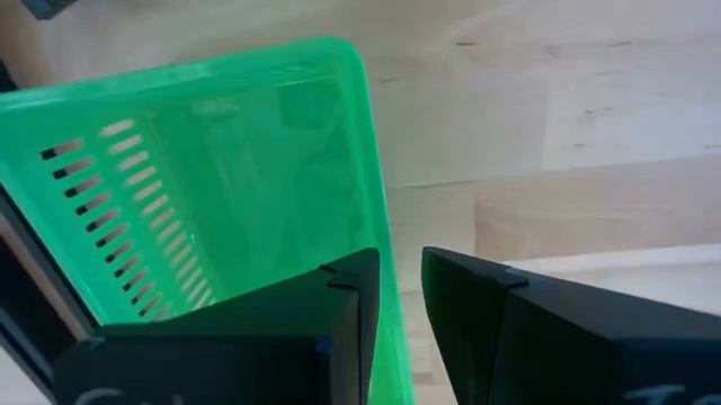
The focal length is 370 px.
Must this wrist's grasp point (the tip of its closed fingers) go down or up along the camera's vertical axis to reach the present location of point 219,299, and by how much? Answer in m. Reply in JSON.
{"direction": "down", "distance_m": 0.031}

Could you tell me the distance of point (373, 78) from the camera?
0.145m

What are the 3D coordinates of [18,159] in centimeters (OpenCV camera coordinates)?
(-10.1, -1.4, 10.6)

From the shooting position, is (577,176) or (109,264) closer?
(109,264)

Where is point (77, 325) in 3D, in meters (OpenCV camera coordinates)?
(-0.165, 0.069, 0.208)

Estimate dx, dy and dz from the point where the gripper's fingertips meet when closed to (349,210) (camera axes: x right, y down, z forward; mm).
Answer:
(-17, -17, 62)

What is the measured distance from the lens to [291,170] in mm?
164

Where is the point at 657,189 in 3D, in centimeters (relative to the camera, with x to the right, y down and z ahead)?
(13.2, -0.7, 16.2)

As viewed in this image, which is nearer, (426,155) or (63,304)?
(426,155)

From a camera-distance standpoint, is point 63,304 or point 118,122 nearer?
point 118,122

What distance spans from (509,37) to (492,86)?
0.018 m

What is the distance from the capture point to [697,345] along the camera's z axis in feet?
0.116

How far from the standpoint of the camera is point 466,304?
7.6cm

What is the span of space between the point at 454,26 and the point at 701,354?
0.129 m

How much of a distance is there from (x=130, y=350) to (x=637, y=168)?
0.191 meters

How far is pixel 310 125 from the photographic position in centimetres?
15.4

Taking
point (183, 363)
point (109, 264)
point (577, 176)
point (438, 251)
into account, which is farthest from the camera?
point (577, 176)

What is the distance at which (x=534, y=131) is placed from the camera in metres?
0.152

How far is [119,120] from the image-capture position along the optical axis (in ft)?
0.462

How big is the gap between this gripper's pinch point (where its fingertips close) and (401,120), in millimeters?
70

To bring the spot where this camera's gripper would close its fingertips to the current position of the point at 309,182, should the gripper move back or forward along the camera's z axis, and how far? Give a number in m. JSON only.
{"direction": "forward", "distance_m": 0.056}

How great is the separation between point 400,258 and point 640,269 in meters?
0.122

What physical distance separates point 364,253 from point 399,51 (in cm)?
8.3

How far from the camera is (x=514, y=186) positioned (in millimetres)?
164

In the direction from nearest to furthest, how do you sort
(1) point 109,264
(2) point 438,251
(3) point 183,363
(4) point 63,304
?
(3) point 183,363
(2) point 438,251
(1) point 109,264
(4) point 63,304

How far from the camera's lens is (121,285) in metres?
0.137

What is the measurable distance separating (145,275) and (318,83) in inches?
4.18
